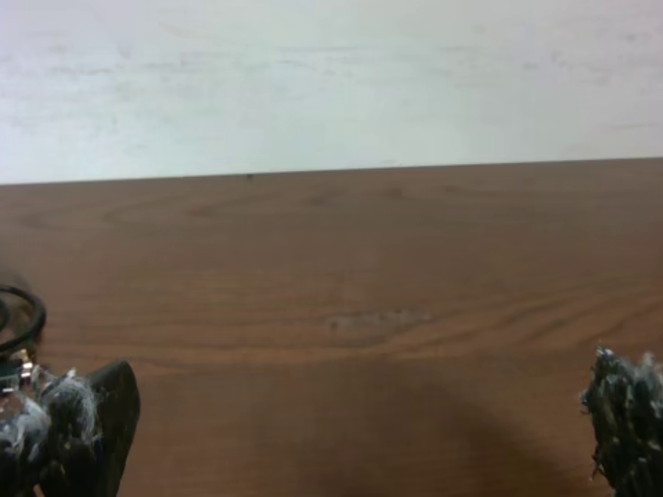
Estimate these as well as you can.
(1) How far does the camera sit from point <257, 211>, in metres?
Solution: 0.527
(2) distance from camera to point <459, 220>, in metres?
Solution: 0.492
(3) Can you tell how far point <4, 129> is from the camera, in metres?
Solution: 0.585
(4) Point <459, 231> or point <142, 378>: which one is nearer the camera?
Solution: point <142, 378>
